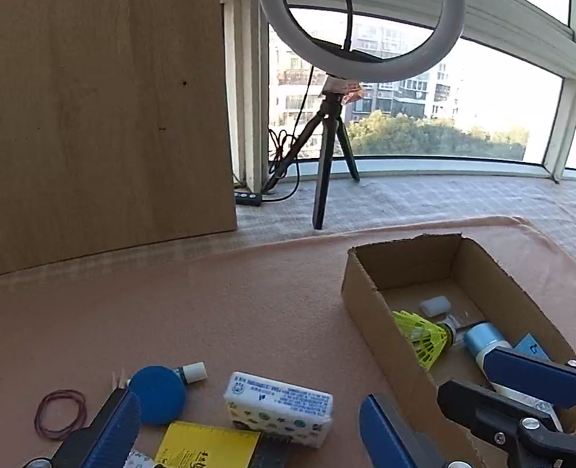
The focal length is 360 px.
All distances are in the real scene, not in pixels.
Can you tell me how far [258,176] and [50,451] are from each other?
0.49m

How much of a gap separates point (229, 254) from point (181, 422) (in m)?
0.23

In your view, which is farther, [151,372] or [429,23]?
[429,23]

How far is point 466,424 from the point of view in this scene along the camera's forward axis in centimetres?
12.4

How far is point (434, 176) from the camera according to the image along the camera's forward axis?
0.73 metres

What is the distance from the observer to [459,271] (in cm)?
41.3

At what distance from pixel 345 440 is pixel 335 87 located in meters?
0.44

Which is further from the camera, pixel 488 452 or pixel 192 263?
pixel 192 263

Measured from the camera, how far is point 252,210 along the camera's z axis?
55.6cm

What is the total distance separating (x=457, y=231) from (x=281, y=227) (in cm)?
28.0

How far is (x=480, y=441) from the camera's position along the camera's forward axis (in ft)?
0.80

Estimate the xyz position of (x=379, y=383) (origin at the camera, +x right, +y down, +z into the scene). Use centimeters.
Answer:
(8.5, 13.1, 30.1)

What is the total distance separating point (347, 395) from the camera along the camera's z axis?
11.37 inches

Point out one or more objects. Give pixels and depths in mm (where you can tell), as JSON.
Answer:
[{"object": "yellow card", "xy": [206, 452], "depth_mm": 218}, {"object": "red rubber band", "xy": [62, 412]}, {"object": "blue round puff", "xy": [158, 396], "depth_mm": 255}, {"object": "tissue pack", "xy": [278, 409], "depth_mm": 221}]

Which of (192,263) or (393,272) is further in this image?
(192,263)

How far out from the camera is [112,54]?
1.203ft

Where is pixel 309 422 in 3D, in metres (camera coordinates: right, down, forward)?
(0.017, 0.123, 0.217)

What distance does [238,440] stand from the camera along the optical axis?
231mm
